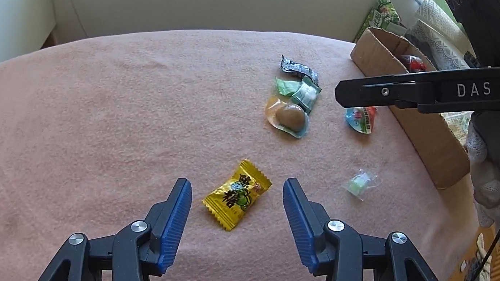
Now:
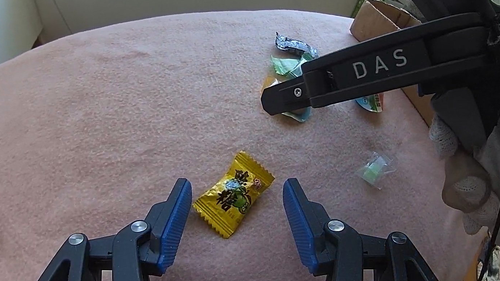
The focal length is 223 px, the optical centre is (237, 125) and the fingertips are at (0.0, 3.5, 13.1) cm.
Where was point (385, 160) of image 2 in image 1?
[369, 176]
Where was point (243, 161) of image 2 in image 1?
[246, 167]
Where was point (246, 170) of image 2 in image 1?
[249, 175]
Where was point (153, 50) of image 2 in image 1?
[171, 62]
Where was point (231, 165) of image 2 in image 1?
[236, 170]
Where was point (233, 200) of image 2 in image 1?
[236, 199]
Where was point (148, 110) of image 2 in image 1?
[165, 117]
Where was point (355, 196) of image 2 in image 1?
[340, 205]
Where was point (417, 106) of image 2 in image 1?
[406, 129]
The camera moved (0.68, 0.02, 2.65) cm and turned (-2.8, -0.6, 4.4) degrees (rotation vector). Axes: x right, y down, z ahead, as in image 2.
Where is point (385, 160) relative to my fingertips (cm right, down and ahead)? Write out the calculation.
In image 1: (369, 176)
Lens distortion: too large to triangulate
Depth ≈ 15.2 cm
Right of the camera ≈ 12.1 cm
Down from the camera ≈ 2.8 cm
Offset = (right, down, depth) − fingertips = (12.1, 2.8, 15.2) − (0.0, 3.5, 13.1) = (12.1, -0.7, 2.1) cm
Between the fingers? no
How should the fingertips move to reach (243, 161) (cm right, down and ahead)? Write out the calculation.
In image 1: (246, 167)
Lens distortion: small
With the camera's turn undone = (246, 167) rotated by (2.8, 0.6, -4.4) degrees = (251, 155)
Parallax in x = 251 − 243 = 8 px, too small to triangulate
Depth ≈ 13.3 cm
Right of the camera = (x − centre x) × depth / focal length = (243 − 237) × 13.3 / 223 = 0.4 cm
Down from the camera = (y − centre y) × depth / focal length = (161 − 125) × 13.3 / 223 = 2.1 cm
Offset = (right, down, depth) − fingertips = (0.4, 2.1, 13.3) − (0.0, 3.5, 13.1) = (0.4, -1.4, 0.2) cm
Between the fingers? maybe
